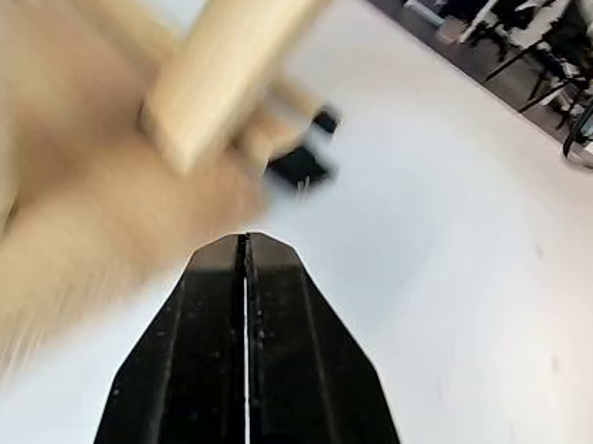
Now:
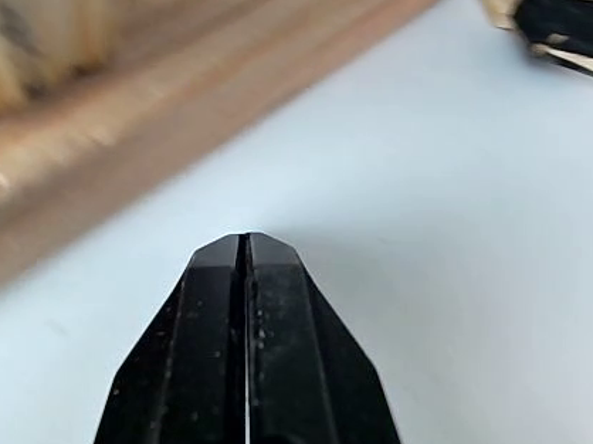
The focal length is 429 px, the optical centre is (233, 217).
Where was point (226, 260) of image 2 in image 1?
on the gripper
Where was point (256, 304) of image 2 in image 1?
on the gripper
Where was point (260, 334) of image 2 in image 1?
on the gripper
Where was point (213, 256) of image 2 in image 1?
on the gripper
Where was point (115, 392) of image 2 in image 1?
on the gripper
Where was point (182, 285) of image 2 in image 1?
on the gripper
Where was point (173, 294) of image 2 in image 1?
on the gripper
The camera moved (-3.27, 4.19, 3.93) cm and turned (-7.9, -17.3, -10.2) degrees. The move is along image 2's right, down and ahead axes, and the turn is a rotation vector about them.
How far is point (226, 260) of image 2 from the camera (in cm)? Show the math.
In image 1: it moves with the camera, so can't triangulate
Depth ≈ 7.7 cm
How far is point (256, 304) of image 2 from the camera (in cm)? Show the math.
In image 1: it moves with the camera, so can't triangulate
Depth ≈ 6.8 cm
